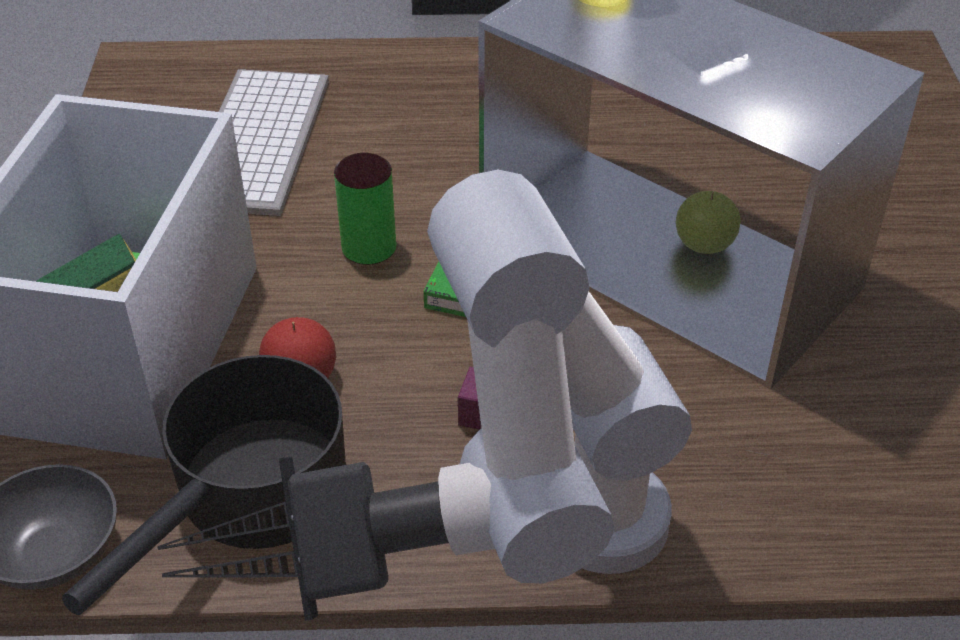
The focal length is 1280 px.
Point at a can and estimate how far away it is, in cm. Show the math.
Pixel: (365, 208)
Opposite edges: (361, 153), (370, 264)
Span in pixels = √((370 - 361)² + (264 - 153)²) = 111 px
Real span ≈ 13.3 cm
Distance from the camera = focal length × real span / span in pixels = 1280 × 13.3 / 111 = 153.4 cm
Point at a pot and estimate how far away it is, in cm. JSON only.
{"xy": [233, 448], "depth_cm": 130.9}
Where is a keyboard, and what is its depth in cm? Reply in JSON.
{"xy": [272, 131], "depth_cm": 169.2}
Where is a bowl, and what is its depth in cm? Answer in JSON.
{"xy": [53, 525], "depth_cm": 123.9}
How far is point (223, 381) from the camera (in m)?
1.284
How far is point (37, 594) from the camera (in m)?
1.187
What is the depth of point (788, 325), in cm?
131.6
